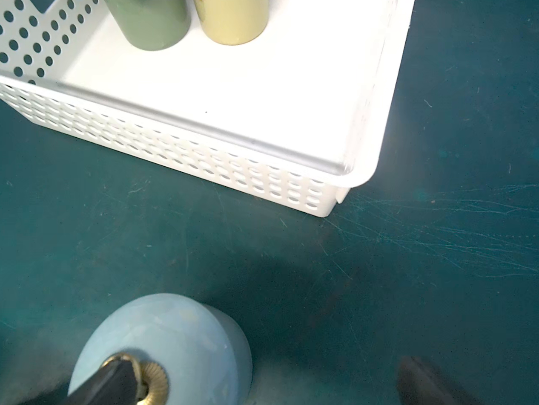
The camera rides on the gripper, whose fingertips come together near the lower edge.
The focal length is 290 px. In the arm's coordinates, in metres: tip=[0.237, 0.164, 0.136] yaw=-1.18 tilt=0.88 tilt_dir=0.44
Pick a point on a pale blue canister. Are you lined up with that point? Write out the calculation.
Pale blue canister: pixel (171, 372)
Spot straight below the gripper: (270, 366)
Gap right in the picture ≈ -0.043 m
Gap up in the picture ≈ 0.000 m
Picture right, in the arm's axes = (cos(yaw), sin(yaw)) = (cos(-1.18), sin(-1.18)) = (0.381, -0.925)
Picture up, in the arm's axes = (-sin(yaw), cos(yaw)) = (0.925, 0.381)
Move = gap right * picture right + gap up * picture up = -0.043 * (0.381, -0.925) + 0.000 * (0.925, 0.381) = (-0.016, 0.040) m
Goal = tip + move = (0.237, 0.164) + (-0.016, 0.040) = (0.221, 0.204) m
Distance to move = sqrt((-0.016)^2 + 0.040^2) = 0.043 m
Lined up (within 0.02 m)? 0.043 >= 0.02, so no
